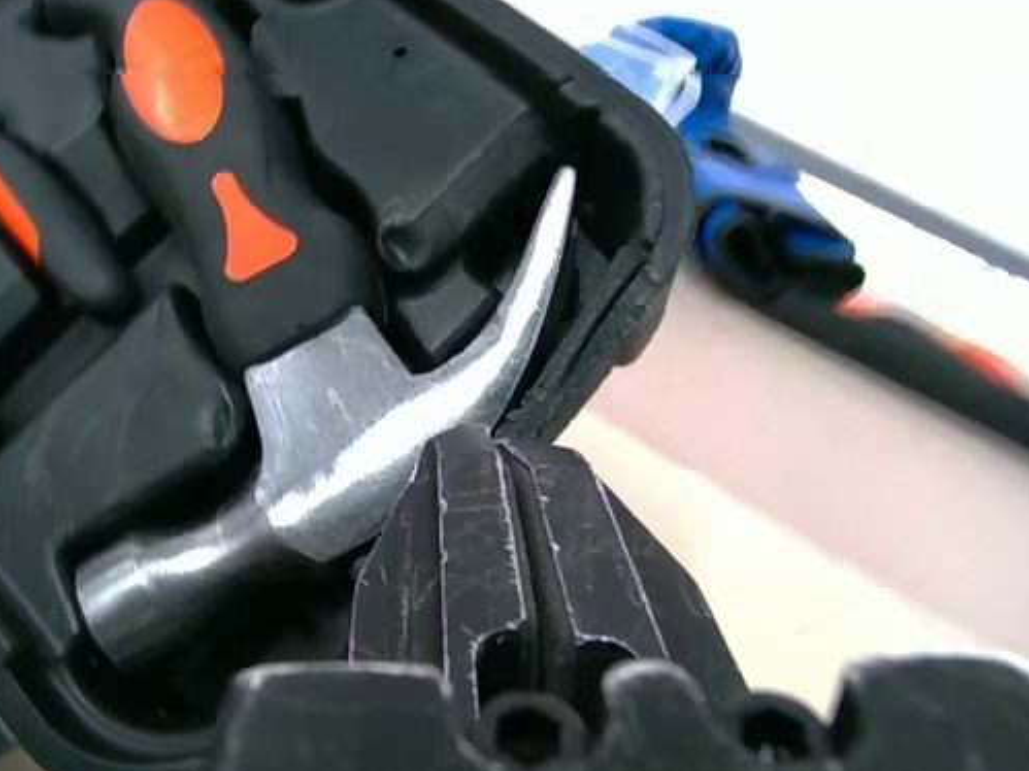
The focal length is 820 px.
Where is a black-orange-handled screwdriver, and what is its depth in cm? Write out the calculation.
Pixel: (285, 266)
Edge pixels: (143, 177), (279, 107)
Apparent size = √((279 - 143)² + (177 - 107)²) = 153 px
Actual size ≈ 2.7 cm
Depth = focal length × actual size / apparent size = 820 × 2.7 / 153 = 14.5 cm
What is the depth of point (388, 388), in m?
0.126
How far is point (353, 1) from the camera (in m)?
0.149
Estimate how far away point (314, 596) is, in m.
0.132
